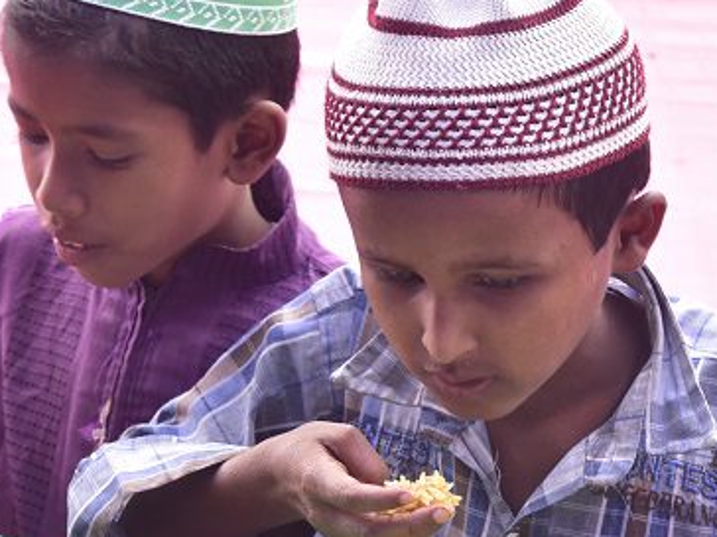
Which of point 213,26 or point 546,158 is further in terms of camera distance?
point 213,26

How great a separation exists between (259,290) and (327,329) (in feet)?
0.89

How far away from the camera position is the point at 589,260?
1954 mm

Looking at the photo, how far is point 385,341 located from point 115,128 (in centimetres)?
40

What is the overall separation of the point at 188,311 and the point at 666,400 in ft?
2.37

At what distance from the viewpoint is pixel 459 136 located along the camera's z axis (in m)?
1.81

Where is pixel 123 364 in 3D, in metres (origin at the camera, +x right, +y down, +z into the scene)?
(-0.31, 0.13, 2.53)

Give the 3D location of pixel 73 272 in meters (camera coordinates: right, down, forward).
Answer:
(-0.39, 0.01, 2.67)

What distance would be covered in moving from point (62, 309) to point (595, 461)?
35.5 inches

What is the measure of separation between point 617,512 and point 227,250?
0.69m

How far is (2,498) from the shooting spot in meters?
2.72

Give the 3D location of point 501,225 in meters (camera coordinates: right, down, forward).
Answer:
(0.14, -0.04, 1.85)

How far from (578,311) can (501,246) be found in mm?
142

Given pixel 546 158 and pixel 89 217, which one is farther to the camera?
pixel 89 217

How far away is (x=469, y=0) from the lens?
181 centimetres

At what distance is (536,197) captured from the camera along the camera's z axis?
1.86m

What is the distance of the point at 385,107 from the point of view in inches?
72.3

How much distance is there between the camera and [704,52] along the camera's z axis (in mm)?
3326

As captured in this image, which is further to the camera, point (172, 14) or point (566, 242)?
point (172, 14)

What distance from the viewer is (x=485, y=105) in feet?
5.90

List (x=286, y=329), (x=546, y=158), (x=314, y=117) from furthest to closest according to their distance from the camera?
(x=314, y=117) > (x=286, y=329) > (x=546, y=158)

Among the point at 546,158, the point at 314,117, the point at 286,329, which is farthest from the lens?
the point at 314,117

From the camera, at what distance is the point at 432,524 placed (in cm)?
169
